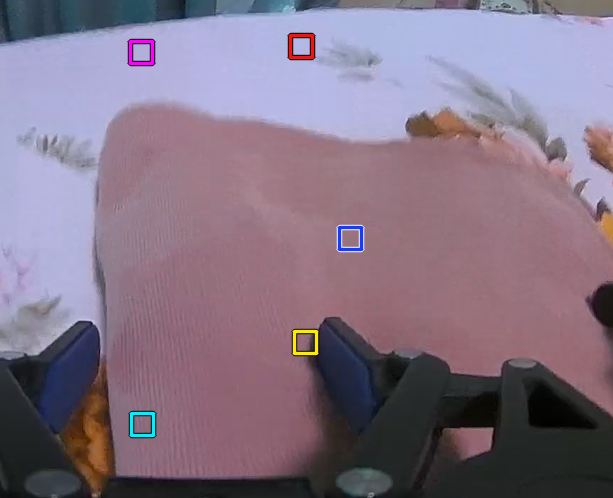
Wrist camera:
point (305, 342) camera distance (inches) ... 6.4
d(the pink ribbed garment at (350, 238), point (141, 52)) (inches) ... 10.2
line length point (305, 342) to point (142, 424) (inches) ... 2.2
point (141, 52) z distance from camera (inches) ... 14.6
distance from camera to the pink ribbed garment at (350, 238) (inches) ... 8.4
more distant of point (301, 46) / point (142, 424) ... point (301, 46)
